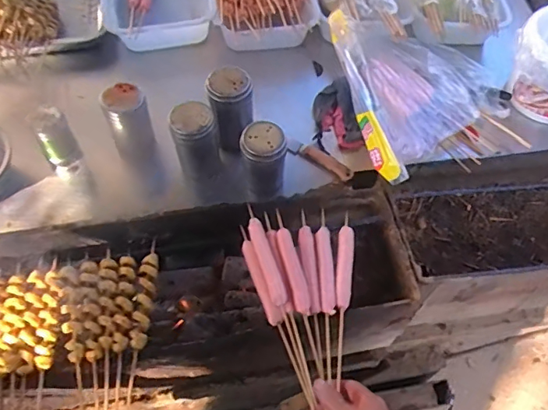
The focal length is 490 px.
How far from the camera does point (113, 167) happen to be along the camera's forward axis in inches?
33.41

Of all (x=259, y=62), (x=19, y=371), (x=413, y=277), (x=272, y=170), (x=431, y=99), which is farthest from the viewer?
(x=259, y=62)

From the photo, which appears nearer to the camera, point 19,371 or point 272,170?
point 19,371

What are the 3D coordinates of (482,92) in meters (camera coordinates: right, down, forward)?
(0.377, -0.204, 0.862)

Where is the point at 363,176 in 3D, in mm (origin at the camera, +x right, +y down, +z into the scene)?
(147, -46, 792)

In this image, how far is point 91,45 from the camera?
0.88 meters

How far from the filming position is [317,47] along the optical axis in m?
0.92

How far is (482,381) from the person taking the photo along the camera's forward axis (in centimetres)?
135.4

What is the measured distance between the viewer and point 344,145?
827 millimetres

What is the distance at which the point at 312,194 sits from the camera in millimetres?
757

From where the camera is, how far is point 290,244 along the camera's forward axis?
2.238 ft

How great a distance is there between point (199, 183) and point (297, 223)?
177mm

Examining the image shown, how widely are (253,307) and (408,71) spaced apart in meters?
0.49

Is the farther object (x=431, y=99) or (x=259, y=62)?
(x=259, y=62)

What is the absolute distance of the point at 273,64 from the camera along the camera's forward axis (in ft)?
3.03

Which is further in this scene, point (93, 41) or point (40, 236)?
point (93, 41)

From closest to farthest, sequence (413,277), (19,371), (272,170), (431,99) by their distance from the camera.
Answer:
(19,371)
(413,277)
(272,170)
(431,99)

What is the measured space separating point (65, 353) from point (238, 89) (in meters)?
0.42

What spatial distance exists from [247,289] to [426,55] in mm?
520

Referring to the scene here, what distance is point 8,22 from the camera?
0.83 metres

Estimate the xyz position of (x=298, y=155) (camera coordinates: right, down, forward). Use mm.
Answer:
(42, -83, 823)

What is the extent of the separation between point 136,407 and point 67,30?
663 millimetres

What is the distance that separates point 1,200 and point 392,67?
65.6 cm
